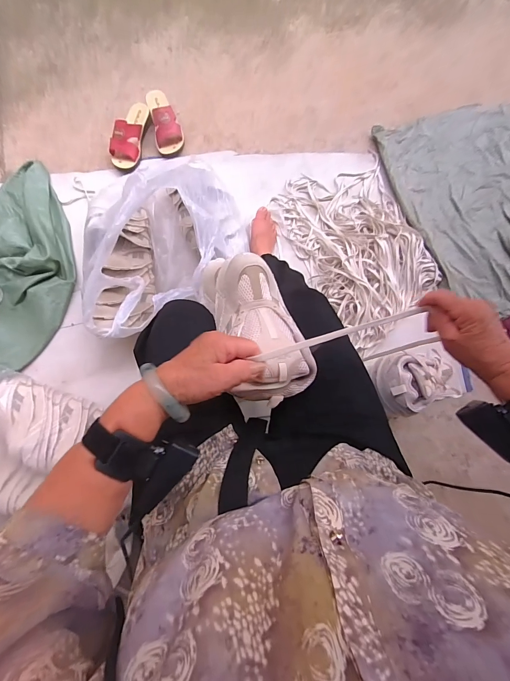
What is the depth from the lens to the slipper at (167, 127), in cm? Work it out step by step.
Edges: (157, 90), (173, 156)
Actual span across the view ≈ 20.6 cm
Span in the image = √((173 − 157)² + (156 − 90)²) = 68 px
Focal length ≈ 320 px
Distance from the camera = focal length × actual span / span in the image = 320 × 20.6 / 68 = 96.9 cm
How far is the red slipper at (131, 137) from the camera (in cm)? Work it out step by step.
Edges: (139, 102), (125, 171)
Actual span across the view ≈ 21.3 cm
Span in the image = √((139 − 125)² + (171 − 102)²) = 70 px
Distance from the camera = focal length × actual span / span in the image = 320 × 21.3 / 70 = 97.4 cm
